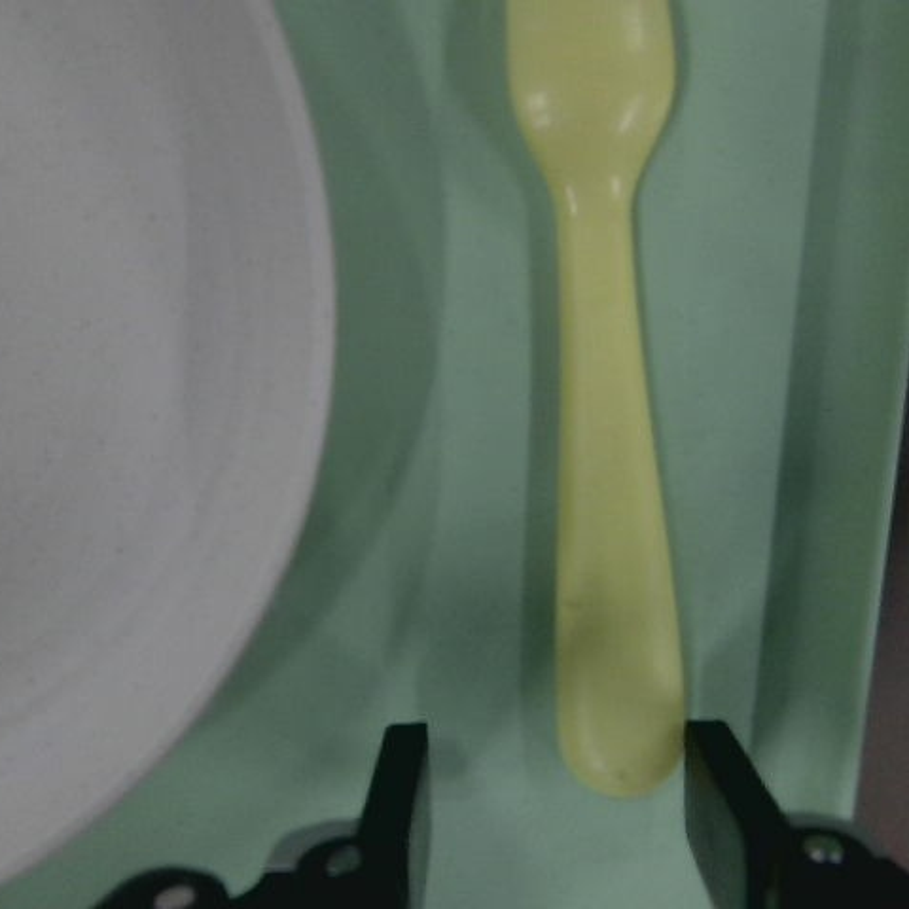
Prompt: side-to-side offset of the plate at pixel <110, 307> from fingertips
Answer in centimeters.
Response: left: 7.6 centimeters

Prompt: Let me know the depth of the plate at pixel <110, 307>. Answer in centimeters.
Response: 14.8 centimeters

